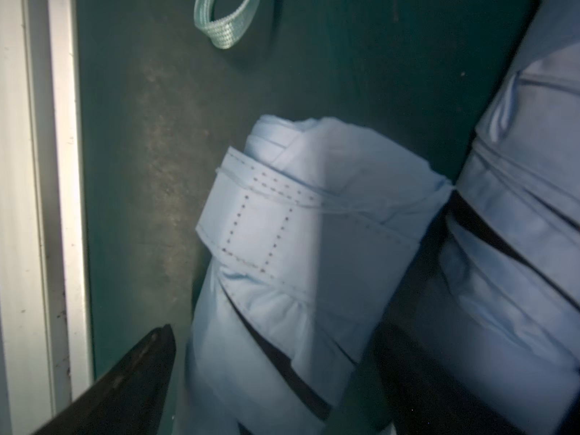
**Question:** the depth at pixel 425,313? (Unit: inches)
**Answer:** Somewhere near 4.3 in.

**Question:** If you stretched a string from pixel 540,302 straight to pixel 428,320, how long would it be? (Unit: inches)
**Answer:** Close to 1.5 in.

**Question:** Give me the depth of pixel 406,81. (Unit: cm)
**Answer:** 10.6 cm.

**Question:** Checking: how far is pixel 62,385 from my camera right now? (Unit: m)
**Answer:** Close to 0.112 m.

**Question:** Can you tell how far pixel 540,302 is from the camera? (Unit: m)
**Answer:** Pixel 540,302 sits about 0.075 m away.

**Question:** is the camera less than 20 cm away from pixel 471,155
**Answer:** yes

